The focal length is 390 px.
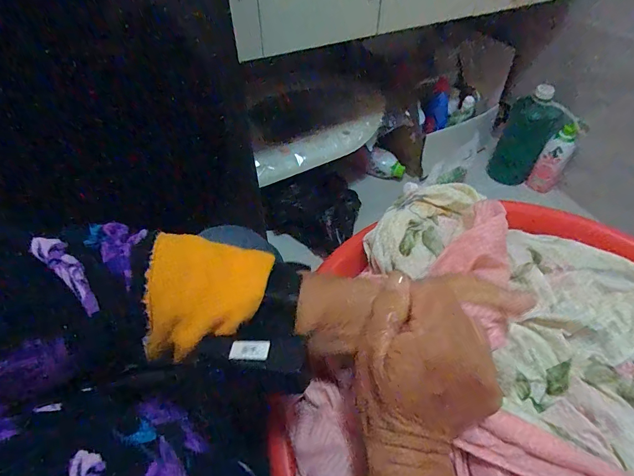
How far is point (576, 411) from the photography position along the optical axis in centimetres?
32.7

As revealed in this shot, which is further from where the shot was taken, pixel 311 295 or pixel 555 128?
pixel 555 128

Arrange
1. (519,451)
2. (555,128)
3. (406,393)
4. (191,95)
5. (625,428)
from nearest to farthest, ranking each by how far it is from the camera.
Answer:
(406,393), (519,451), (625,428), (191,95), (555,128)

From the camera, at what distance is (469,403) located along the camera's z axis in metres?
0.226

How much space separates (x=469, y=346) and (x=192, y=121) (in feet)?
1.957

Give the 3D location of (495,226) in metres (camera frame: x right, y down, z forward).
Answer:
(0.155, -0.010, 0.343)

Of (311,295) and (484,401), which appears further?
(311,295)

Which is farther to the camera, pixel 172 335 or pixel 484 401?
pixel 172 335

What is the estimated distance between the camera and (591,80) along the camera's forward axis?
3.123ft

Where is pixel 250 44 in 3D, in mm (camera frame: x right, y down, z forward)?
(-122, -353, 717)

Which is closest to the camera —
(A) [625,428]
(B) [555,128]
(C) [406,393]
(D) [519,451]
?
(C) [406,393]

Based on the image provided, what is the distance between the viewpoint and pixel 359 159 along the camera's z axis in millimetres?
1027

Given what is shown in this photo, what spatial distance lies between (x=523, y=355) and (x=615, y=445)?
0.088 m

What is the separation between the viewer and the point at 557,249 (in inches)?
17.44

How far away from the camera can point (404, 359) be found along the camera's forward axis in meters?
0.222

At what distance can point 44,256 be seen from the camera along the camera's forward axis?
217 mm

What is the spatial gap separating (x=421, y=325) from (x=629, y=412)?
0.771 feet

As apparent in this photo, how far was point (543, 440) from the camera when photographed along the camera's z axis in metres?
0.252

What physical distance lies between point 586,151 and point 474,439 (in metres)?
1.033

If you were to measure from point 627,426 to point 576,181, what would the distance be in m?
0.912

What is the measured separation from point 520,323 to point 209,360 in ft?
0.887

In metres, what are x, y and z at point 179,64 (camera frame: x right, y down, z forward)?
(-0.191, -0.241, 0.547)

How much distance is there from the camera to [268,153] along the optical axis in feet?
2.864
